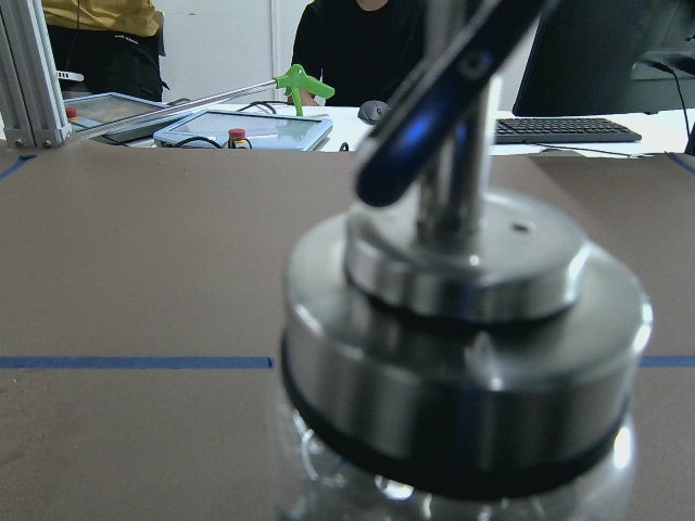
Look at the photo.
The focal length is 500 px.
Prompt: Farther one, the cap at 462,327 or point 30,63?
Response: Point 30,63.

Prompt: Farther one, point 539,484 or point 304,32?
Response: Point 304,32.

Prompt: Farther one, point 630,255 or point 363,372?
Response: Point 630,255.

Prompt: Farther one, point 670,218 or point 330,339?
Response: Point 670,218.

